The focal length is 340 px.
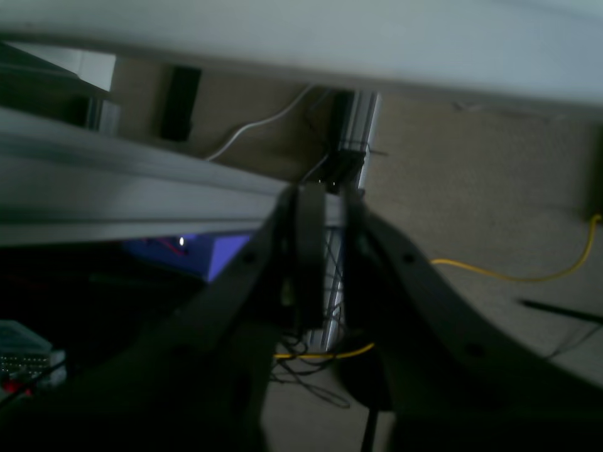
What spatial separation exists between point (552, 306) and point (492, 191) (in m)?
0.282

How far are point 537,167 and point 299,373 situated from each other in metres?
0.747

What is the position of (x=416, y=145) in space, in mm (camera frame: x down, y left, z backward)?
(-189, -271, -785)

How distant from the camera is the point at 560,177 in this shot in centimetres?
69.3

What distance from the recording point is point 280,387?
91.0cm

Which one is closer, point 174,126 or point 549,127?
point 549,127

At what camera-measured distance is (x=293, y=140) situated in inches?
34.40

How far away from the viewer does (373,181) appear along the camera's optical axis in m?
0.818

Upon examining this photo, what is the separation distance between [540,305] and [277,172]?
68.4cm

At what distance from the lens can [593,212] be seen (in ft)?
2.218

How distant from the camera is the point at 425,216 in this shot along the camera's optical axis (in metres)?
0.782

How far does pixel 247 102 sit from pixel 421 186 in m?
0.492

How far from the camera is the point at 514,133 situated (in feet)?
2.361

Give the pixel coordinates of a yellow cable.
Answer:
(519, 278)

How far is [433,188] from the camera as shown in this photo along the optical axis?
0.776 meters

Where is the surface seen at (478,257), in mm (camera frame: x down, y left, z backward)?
(71, -403, -749)
